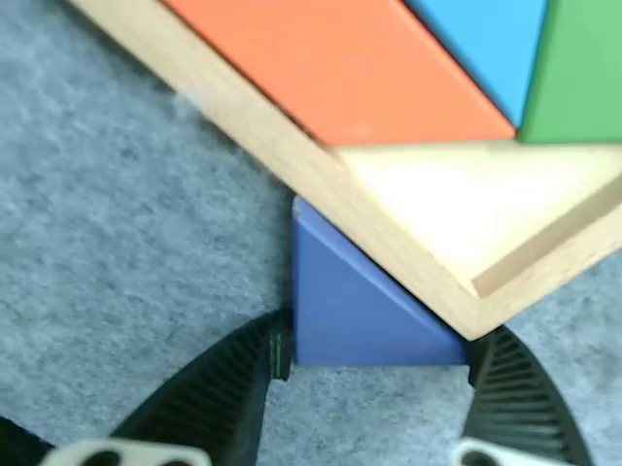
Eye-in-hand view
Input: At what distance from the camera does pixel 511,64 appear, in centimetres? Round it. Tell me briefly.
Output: Somewhere near 7 centimeters.
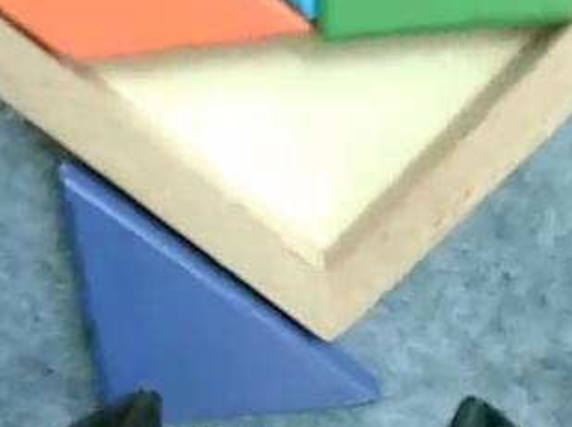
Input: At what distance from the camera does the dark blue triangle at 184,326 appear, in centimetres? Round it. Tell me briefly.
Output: Somewhere near 14 centimeters.
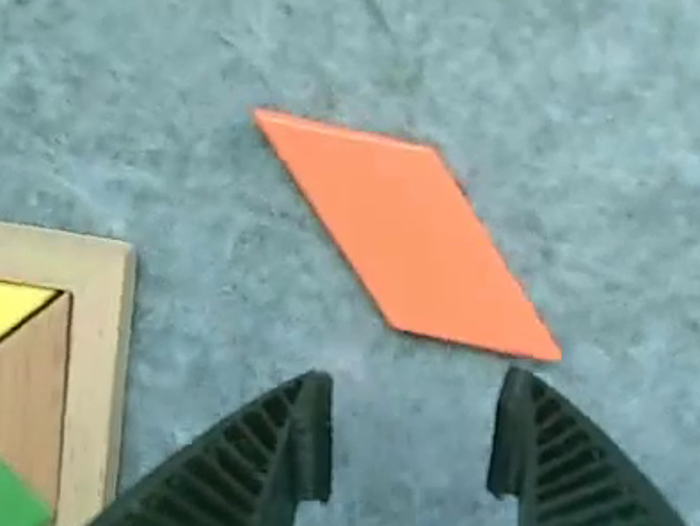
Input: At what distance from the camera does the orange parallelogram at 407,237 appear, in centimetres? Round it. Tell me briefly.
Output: Somewhere near 15 centimeters.
